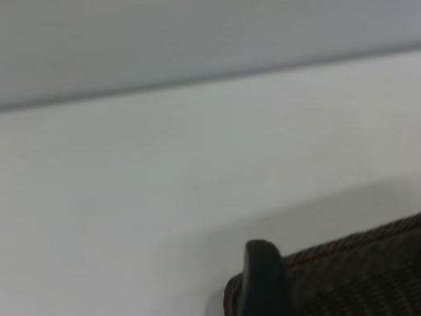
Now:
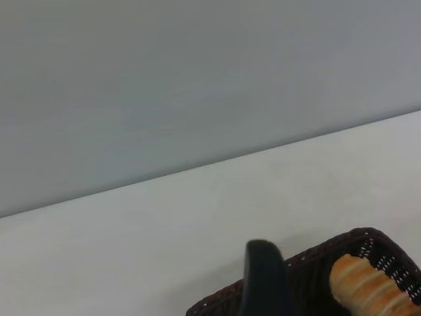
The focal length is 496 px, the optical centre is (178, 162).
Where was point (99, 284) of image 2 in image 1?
[127, 213]
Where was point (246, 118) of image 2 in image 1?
[336, 24]
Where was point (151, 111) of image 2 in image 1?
[215, 5]
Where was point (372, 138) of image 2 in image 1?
out of view
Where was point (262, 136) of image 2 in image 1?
[350, 48]
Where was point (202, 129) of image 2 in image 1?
[276, 34]
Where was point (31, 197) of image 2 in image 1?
[56, 94]
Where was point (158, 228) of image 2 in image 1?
[204, 153]
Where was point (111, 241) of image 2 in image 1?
[146, 162]
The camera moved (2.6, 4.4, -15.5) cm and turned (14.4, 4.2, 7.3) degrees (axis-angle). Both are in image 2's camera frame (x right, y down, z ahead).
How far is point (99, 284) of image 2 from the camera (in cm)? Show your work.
Match in image 1: (127, 213)
Lens distortion: small
Corrected for the turn = (127, 213) rotated by (-14.4, -4.2, -7.3) degrees = (101, 355)
Disparity in y = 355 - 284 = 71 px
Pixels from centre = 355 - 162 = 193 px
Depth = (focal length * move down - pixels from centre * move ahead) / disparity = (496 * 4.4 - 193 * (-15.5)) / 71 = (2182.4 - (-2991.5)) / 71 = 5173.9 / 71 = 72.9 cm
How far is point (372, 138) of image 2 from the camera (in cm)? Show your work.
Match in image 1: out of view, so can't triangulate
Depth ~ 93.3 cm
